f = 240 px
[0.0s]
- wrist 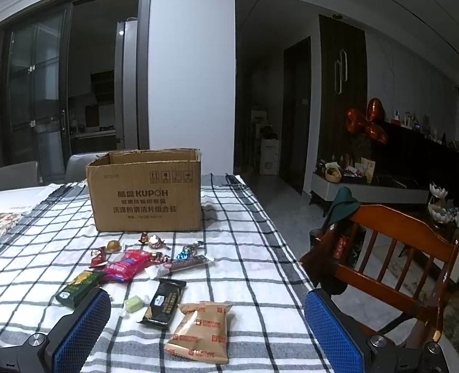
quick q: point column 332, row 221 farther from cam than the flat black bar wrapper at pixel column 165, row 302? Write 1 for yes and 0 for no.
1
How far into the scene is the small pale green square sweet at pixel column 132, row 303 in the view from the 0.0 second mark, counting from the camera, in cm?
26.6 centimeters
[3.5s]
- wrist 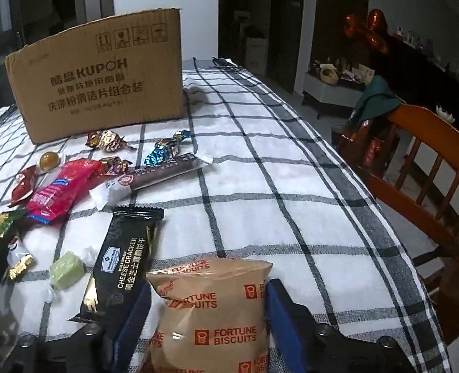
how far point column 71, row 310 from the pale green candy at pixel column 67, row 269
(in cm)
2.8 centimeters
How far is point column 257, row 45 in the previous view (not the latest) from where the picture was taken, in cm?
346.9 centimeters
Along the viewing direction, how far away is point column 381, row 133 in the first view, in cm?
224.1 centimeters
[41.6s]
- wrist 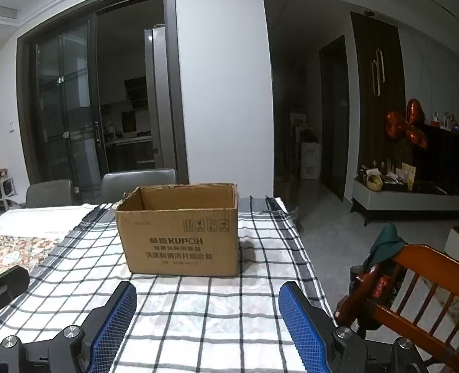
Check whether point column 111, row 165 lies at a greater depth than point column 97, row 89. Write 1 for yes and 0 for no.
1
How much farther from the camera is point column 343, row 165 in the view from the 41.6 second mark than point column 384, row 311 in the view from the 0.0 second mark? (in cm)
170.3 centimeters
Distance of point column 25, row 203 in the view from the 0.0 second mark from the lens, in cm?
61.2 centimeters
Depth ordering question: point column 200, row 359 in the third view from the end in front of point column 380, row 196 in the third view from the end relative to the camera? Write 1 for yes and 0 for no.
1
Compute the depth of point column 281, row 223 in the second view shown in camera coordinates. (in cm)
17.5 centimeters
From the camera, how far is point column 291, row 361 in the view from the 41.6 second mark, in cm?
25.6 centimeters
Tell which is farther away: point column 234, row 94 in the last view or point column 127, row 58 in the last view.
point column 127, row 58 in the last view
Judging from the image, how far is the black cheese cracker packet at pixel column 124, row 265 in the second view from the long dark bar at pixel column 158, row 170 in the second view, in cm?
9.0 centimeters
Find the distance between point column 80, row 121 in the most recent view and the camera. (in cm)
162.3 centimeters
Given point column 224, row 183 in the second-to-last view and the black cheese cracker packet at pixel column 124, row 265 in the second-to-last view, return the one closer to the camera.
the black cheese cracker packet at pixel column 124, row 265 in the second-to-last view
